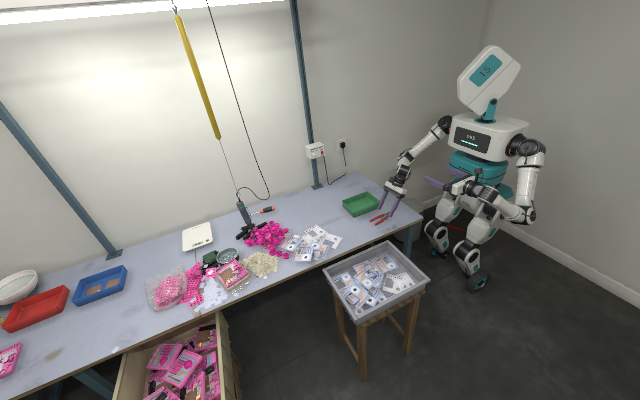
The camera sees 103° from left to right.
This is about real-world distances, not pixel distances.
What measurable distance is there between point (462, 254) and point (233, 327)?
1.671m

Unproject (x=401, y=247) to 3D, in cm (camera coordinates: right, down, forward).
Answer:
(74.7, 43.5, 232.9)

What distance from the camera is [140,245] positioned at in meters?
1.563

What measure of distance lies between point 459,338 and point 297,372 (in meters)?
1.052

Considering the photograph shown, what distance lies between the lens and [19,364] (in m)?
1.021

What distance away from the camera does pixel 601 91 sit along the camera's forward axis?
1516mm

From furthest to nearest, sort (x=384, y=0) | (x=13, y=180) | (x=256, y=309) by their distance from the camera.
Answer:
(x=256, y=309) > (x=384, y=0) > (x=13, y=180)

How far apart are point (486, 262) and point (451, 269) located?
30.4cm

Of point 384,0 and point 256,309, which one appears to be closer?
point 384,0

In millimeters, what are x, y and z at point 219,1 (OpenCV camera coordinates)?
(-380, -751, 961)

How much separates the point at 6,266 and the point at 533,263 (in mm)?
3464

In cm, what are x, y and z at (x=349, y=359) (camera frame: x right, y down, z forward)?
(18.6, 100.3, 159.9)

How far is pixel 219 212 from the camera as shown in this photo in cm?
174.4

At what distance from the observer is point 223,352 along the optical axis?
1160 millimetres

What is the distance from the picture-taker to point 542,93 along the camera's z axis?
5.834 feet

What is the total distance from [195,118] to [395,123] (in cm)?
144.6

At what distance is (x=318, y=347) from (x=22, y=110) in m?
1.964

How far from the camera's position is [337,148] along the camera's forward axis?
74.76 inches

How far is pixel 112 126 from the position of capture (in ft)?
4.178

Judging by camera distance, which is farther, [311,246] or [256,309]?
[256,309]

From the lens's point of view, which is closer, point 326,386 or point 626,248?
point 326,386

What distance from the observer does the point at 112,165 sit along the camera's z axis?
1.351 metres

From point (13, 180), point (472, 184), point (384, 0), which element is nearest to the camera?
point (472, 184)
